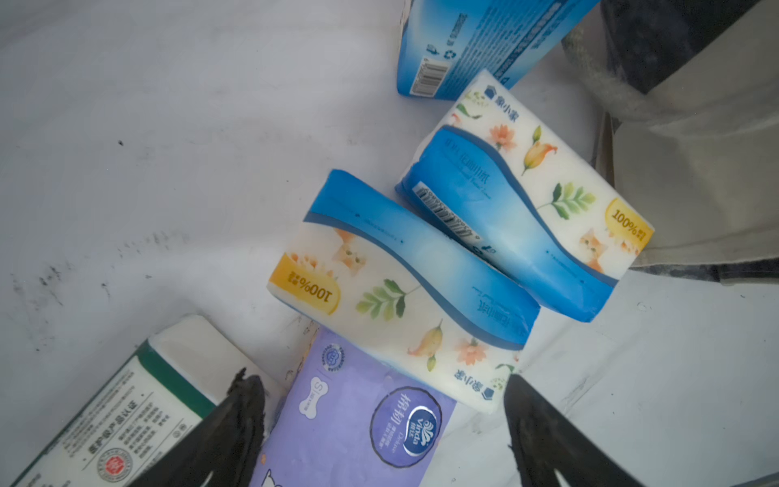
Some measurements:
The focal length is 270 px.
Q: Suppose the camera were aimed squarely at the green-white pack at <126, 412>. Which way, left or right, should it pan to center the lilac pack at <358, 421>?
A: right
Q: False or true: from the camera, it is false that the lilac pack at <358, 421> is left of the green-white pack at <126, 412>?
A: true
